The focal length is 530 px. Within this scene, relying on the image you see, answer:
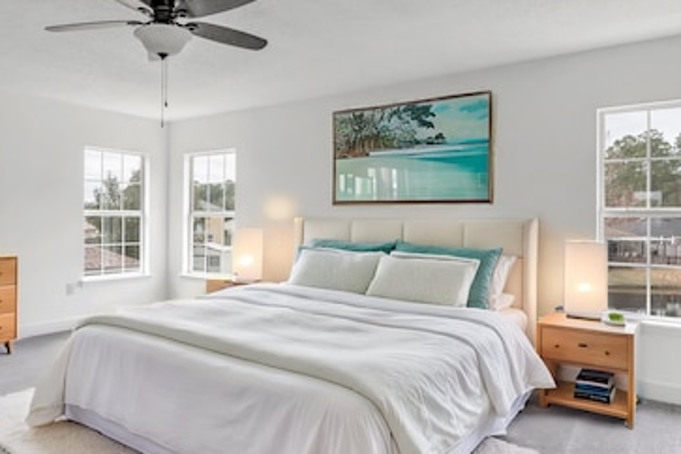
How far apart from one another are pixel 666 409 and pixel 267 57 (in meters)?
3.75

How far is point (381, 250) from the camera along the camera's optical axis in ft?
15.3

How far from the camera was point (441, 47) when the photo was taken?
13.2 ft

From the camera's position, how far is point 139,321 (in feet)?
9.90

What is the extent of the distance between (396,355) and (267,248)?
3441 millimetres

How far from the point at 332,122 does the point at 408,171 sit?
0.99 meters

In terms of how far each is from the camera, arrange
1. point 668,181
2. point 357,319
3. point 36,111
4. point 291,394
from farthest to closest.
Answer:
point 36,111
point 668,181
point 357,319
point 291,394

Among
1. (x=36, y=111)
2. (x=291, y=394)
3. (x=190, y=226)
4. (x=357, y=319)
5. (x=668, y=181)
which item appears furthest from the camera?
(x=190, y=226)

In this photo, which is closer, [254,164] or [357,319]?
[357,319]

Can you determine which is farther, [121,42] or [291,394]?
[121,42]

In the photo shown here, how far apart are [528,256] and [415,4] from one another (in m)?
2.14

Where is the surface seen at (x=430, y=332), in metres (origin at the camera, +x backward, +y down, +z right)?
(-3.05, 0.58, 0.48)

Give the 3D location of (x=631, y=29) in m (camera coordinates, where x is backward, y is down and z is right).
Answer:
(-3.75, -1.32, 1.90)

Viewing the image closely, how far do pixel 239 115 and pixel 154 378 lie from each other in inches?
157

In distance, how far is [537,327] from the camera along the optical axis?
389 centimetres

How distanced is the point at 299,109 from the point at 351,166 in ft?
3.05

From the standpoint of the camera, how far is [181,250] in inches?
261

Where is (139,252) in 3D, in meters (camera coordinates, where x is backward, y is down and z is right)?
(-6.47, 0.32, -2.55)

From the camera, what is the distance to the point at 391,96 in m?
5.09

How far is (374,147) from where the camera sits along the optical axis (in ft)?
16.9

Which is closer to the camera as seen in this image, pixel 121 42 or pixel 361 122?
pixel 121 42

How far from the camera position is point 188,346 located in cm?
277

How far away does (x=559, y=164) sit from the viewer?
4342mm
